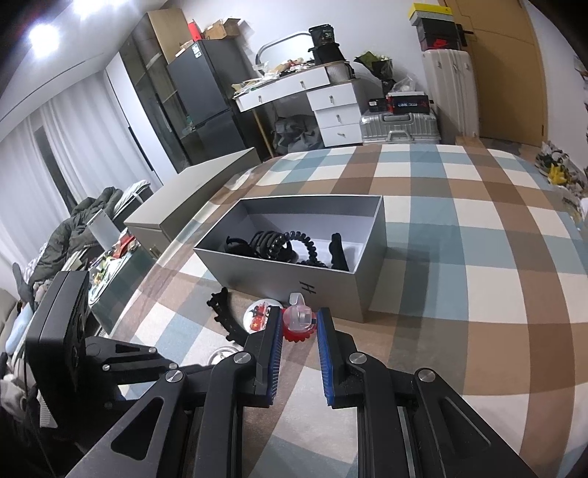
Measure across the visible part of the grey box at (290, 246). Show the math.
True span ~ 11.3 cm
Opposite edges: (277, 299), (303, 195)
Span in the image = sqrt((303 - 277)**2 + (299 - 195)**2) = 107 px
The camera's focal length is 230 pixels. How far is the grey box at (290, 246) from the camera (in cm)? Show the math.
Depth = focal length * true span / span in the image = 230 * 11.3 / 107 = 24.3 cm
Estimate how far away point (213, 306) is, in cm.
23.8
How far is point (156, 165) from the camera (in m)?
2.481
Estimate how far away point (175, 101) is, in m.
1.730
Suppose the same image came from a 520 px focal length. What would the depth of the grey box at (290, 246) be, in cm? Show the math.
Depth = focal length * true span / span in the image = 520 * 11.3 / 107 = 54.9 cm
